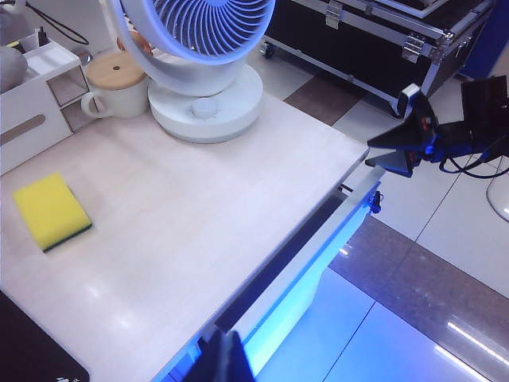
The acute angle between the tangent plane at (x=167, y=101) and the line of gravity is 74°.
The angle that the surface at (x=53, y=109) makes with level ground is 89°.
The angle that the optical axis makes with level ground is 51°.
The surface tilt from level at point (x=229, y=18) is 71°.
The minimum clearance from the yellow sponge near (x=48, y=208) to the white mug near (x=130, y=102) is 4.6 in.
